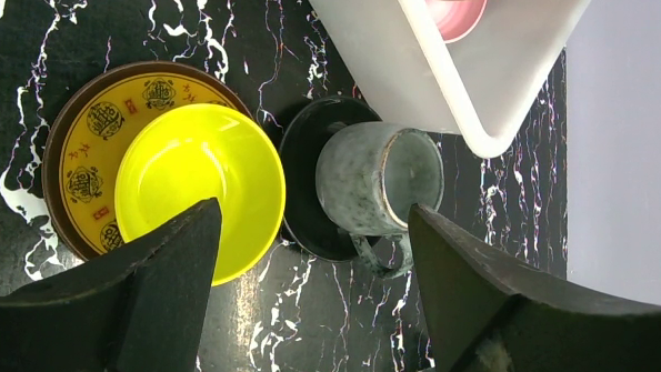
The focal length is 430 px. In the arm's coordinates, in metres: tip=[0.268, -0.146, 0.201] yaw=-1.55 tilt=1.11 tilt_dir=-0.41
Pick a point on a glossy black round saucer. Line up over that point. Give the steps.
Glossy black round saucer: at (324, 117)
Where the gripper would land: (145, 203)
Gap right in the picture ~ 0.150 m
Gap up in the picture ~ 0.076 m
Picture right, in the arm's axes = (cos(yaw), sin(yaw)) = (cos(-1.55), sin(-1.55)) = (0.021, -1.000)
Picture up, in the arm's axes = (-sin(yaw), cos(yaw)) = (1.000, 0.021)
Move = gap right * picture right + gap up * picture up = 0.150 * (0.021, -1.000) + 0.076 * (1.000, 0.021) = (0.079, -0.148) m
Target = tip + move = (0.268, -0.146) + (0.079, -0.148) = (0.347, -0.294) m
Distance to move = sqrt(0.079**2 + (-0.148)**2) = 0.168 m
Lined up already (within 0.02 m)? 0.168 >= 0.02, so no
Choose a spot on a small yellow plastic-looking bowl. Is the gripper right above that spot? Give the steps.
Small yellow plastic-looking bowl: at (201, 152)
Where the gripper would land: (145, 203)
Gap right in the picture ~ 0.035 m
Gap up in the picture ~ 0.036 m
Picture right, in the arm's axes = (cos(yaw), sin(yaw)) = (cos(-1.55), sin(-1.55)) = (0.021, -1.000)
Picture up, in the arm's axes = (-sin(yaw), cos(yaw)) = (1.000, 0.021)
Move = gap right * picture right + gap up * picture up = 0.035 * (0.021, -1.000) + 0.036 * (1.000, 0.021) = (0.037, -0.034) m
Target = tip + move = (0.268, -0.146) + (0.037, -0.034) = (0.305, -0.180) m
Distance to move = sqrt(0.037**2 + (-0.034)**2) = 0.050 m
Lined up (within 0.02 m)? 0.050 >= 0.02, so no
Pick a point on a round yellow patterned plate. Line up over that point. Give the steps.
Round yellow patterned plate: at (97, 124)
Where the gripper would land: (145, 203)
Gap right in the picture ~ -0.030 m
Gap up in the picture ~ 0.050 m
Picture right, in the arm's axes = (cos(yaw), sin(yaw)) = (cos(-1.55), sin(-1.55)) = (0.021, -1.000)
Picture up, in the arm's axes = (-sin(yaw), cos(yaw)) = (1.000, 0.021)
Move = gap right * picture right + gap up * picture up = -0.030 * (0.021, -1.000) + 0.050 * (1.000, 0.021) = (0.049, 0.031) m
Target = tip + move = (0.268, -0.146) + (0.049, 0.031) = (0.317, -0.115) m
Distance to move = sqrt(0.049**2 + 0.031**2) = 0.058 m
Lined up already (within 0.02 m)? 0.058 >= 0.02, so no
